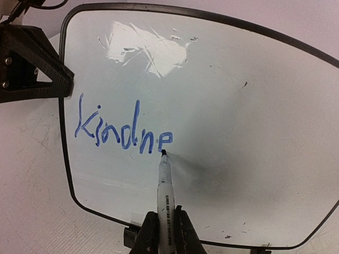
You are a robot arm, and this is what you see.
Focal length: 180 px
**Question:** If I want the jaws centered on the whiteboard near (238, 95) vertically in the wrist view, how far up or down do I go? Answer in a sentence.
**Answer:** Relative to where the jaws point in the wrist view, the whiteboard near (238, 95) is 0.058 meters up.

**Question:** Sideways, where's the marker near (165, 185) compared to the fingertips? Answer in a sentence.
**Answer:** The horizontal offset in the image from the tool tip to the marker near (165, 185) is 0.002 meters to the left.

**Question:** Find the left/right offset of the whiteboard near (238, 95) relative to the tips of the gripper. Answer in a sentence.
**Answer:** The lateral shift required before the jaws line up with the whiteboard near (238, 95) is 0.045 meters to the right.

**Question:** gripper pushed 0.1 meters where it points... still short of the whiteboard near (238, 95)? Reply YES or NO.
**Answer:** NO

